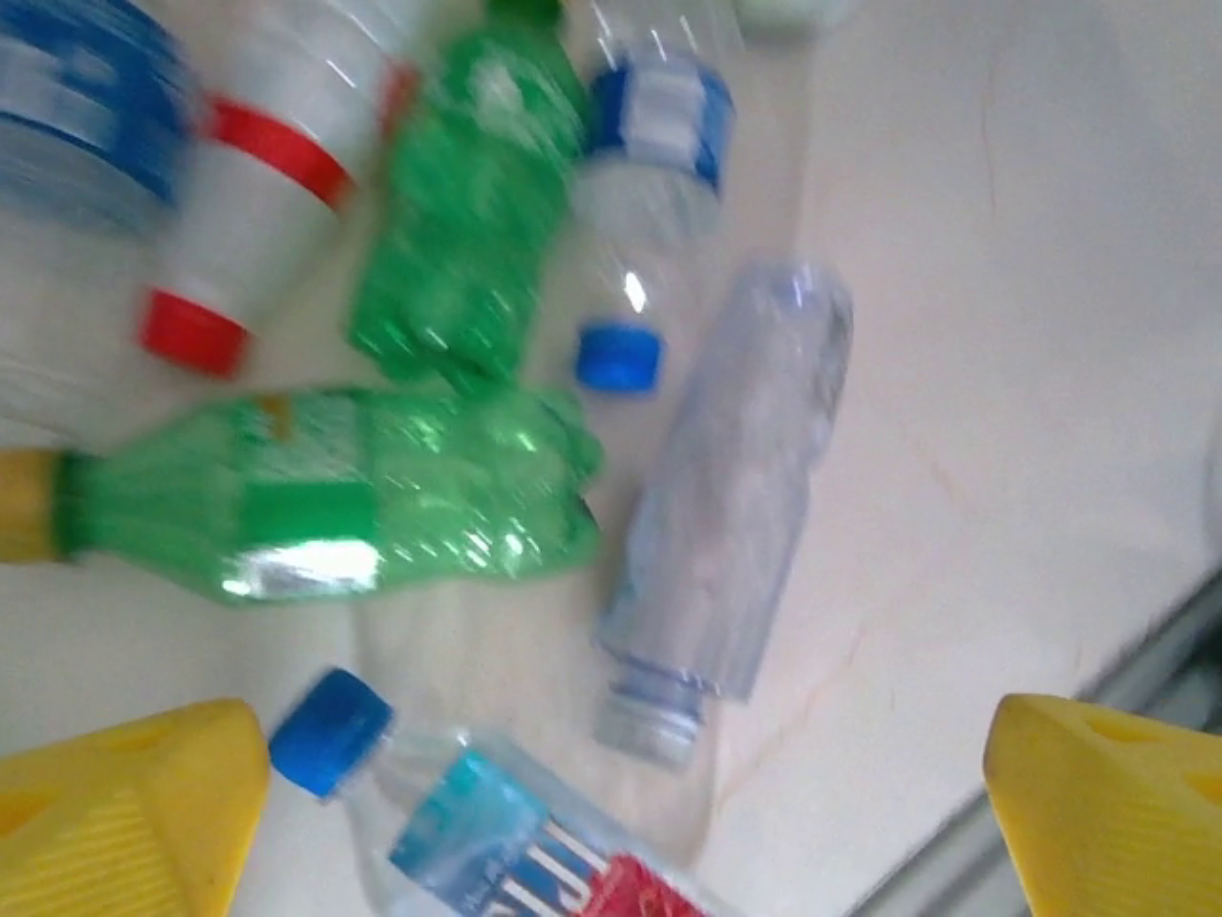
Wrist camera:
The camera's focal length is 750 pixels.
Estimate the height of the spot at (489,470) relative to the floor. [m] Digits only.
0.049

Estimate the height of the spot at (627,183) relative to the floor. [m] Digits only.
0.048

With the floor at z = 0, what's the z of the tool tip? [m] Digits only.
0.169

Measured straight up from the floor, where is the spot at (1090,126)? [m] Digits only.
0.000

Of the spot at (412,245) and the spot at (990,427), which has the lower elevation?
spot at (990,427)

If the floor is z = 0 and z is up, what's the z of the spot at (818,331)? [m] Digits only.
0.052

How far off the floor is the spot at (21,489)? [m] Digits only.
0.041

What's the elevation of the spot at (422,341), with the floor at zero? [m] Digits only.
0.041

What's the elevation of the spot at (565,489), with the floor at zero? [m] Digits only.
0.043

